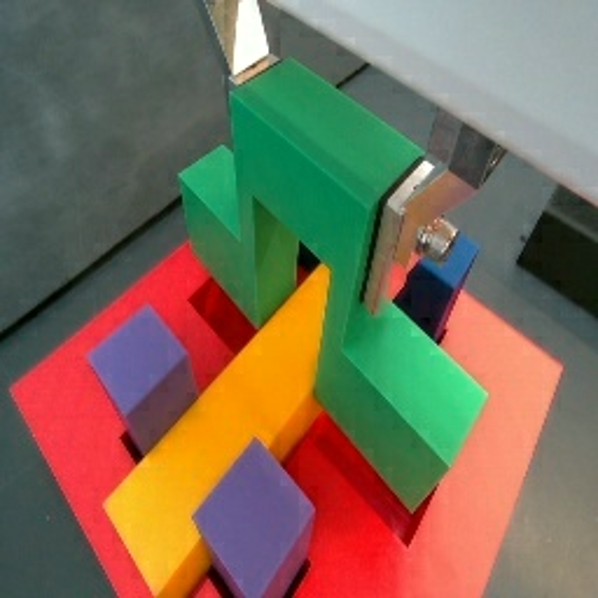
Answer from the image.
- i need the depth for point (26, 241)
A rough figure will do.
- It's 286 mm away.
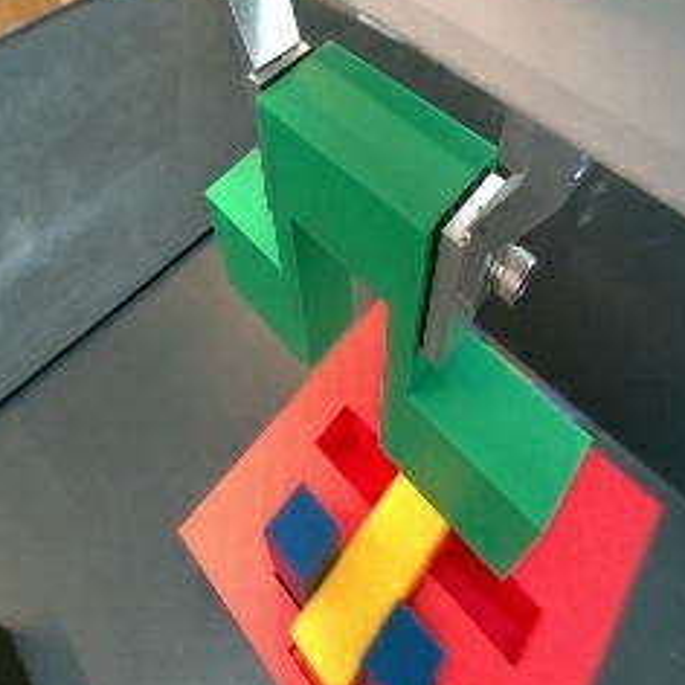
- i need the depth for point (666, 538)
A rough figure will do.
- It's 345 mm away.
